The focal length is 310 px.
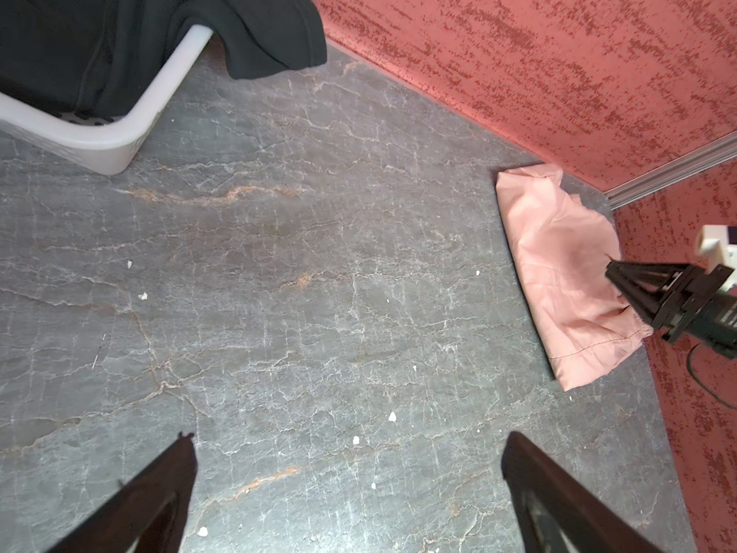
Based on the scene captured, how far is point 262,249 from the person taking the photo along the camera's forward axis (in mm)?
321

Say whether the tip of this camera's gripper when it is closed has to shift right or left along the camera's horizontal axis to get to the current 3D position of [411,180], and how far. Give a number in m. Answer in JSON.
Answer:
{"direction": "right", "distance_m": 0.068}

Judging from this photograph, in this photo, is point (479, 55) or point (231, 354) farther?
point (479, 55)

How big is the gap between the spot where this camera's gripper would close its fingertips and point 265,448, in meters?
0.219

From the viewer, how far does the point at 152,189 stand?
28.4 centimetres

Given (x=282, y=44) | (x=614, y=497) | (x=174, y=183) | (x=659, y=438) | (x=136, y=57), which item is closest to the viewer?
(x=136, y=57)

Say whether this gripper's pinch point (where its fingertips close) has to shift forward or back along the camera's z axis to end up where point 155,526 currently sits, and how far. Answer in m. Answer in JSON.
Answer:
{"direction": "back", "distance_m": 0.018}

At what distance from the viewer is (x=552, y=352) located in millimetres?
488

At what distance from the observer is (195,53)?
0.741 feet

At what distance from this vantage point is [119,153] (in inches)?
9.05

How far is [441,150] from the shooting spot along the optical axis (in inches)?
20.35

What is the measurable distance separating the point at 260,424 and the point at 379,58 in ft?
1.749

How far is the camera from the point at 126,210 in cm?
26.8

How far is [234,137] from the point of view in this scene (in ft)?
1.115

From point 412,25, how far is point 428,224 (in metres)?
0.283

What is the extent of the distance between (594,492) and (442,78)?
64.6cm

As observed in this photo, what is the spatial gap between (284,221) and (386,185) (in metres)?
0.161

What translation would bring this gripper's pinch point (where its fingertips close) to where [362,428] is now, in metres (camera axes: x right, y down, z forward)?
(0.000, 0.096, 0.228)

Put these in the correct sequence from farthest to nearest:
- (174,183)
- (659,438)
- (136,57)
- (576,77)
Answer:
(659,438), (576,77), (174,183), (136,57)

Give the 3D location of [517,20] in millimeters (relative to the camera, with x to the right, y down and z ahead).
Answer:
(213, -346, 460)

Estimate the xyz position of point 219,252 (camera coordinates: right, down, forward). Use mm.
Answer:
(-148, -22, 299)

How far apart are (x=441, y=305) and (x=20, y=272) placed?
41.6 cm

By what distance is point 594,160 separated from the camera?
2.349 feet

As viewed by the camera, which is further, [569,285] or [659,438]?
[659,438]

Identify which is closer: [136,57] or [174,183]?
[136,57]

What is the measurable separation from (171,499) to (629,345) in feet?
2.249

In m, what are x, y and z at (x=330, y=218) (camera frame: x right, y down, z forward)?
(-0.047, -0.066, 0.374)
